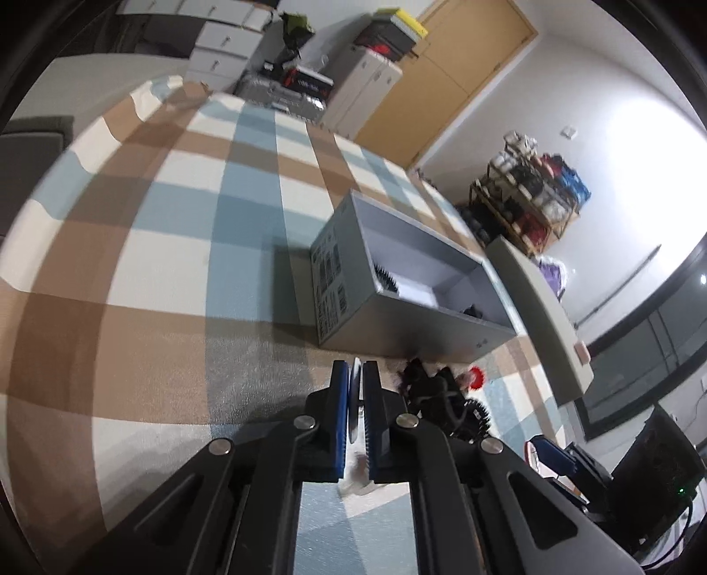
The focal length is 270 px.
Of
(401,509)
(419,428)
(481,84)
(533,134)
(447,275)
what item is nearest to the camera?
(419,428)

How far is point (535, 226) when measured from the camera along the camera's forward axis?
4.206 ft

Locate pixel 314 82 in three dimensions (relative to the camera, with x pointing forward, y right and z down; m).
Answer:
(1.003, -0.194, -1.079)

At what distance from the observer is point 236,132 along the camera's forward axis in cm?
28.2

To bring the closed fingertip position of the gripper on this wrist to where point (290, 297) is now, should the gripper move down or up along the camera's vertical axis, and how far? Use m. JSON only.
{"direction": "up", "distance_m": 0.038}

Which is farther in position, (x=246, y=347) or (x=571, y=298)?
(x=571, y=298)

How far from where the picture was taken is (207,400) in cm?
11.7

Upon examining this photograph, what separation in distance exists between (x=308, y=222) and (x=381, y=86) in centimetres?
155.6

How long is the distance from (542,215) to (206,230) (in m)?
1.63

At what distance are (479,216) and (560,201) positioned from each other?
60.0cm

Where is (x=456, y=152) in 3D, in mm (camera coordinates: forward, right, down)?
(2047, 916, -1343)

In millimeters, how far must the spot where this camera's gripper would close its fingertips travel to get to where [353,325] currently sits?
36

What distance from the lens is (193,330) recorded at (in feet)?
0.43

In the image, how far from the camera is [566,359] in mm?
417

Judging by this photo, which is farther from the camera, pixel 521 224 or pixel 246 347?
pixel 521 224

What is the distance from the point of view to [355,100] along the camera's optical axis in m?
1.28

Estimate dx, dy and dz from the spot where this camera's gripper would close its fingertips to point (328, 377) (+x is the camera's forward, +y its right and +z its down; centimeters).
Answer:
(3.8, -1.6, 1.2)

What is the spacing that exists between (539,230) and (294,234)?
1.58m

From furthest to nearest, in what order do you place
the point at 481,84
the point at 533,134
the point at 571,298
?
the point at 481,84 → the point at 533,134 → the point at 571,298

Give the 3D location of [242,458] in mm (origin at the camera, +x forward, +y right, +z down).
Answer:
(65, -33, 46)

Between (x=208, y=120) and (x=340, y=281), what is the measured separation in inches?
12.30

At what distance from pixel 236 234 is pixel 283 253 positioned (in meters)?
0.04

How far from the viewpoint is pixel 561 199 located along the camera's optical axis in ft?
3.75

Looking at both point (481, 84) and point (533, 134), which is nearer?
point (533, 134)

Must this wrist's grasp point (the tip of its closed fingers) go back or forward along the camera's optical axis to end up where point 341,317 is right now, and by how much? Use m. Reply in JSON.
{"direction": "forward", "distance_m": 0.030}

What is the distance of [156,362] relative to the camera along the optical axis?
4.33 inches

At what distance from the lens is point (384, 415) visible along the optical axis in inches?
3.26
